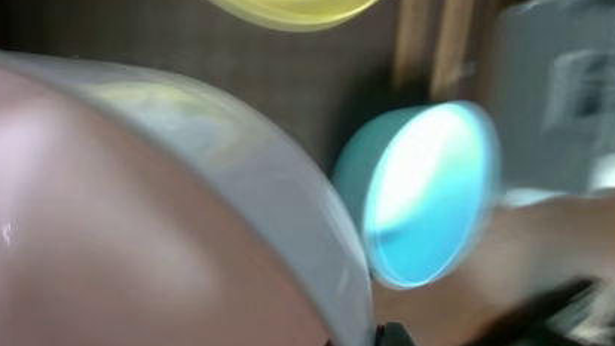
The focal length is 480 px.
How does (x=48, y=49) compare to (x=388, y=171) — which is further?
(x=388, y=171)

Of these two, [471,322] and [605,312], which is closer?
[471,322]

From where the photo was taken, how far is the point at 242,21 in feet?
0.790

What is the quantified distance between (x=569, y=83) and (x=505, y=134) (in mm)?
67

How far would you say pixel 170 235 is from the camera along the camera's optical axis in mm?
133

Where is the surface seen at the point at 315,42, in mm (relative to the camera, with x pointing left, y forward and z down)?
(-5, 268, -72)

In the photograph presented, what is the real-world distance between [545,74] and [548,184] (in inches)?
3.49

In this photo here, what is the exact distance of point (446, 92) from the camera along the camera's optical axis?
343 millimetres

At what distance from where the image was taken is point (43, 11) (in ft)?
0.638

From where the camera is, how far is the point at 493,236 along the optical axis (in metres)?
0.431

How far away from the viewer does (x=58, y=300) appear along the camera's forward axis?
0.137 m

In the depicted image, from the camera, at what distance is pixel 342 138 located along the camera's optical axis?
0.295 meters

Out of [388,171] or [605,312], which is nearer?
[388,171]

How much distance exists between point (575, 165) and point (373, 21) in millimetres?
200

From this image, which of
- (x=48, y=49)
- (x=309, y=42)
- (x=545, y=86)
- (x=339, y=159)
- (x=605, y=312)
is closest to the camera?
(x=48, y=49)

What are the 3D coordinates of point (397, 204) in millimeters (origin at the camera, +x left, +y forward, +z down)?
(-65, 340, 22)

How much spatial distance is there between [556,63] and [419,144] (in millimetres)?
134

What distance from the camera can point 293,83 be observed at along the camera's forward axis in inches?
10.48

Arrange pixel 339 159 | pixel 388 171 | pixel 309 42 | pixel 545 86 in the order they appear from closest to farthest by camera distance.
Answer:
pixel 309 42 < pixel 339 159 < pixel 388 171 < pixel 545 86

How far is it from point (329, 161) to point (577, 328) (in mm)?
443

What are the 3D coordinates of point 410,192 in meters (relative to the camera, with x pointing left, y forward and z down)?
(-0.075, 0.344, 0.014)

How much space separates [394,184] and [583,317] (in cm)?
41.1

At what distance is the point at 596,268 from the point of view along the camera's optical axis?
614 millimetres
